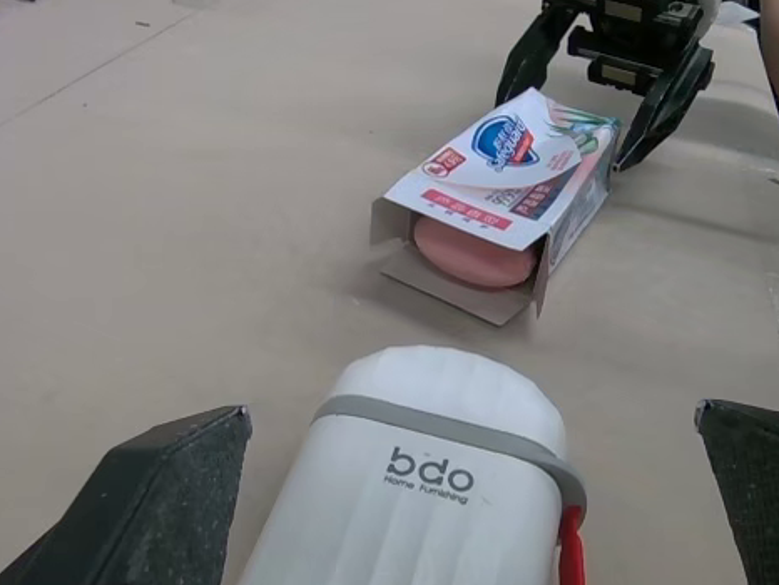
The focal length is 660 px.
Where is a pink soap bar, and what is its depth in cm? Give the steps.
Pixel: (473, 259)
Edge pixels: (415, 241), (531, 275)
Span in pixels = √((531 - 415)² + (275 - 241)²) = 121 px
Actual span ≈ 4.4 cm
Depth = focal length × actual span / span in pixels = 660 × 4.4 / 121 = 24.0 cm
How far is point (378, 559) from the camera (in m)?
0.13
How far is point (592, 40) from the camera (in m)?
0.34
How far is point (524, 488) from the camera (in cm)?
14.6
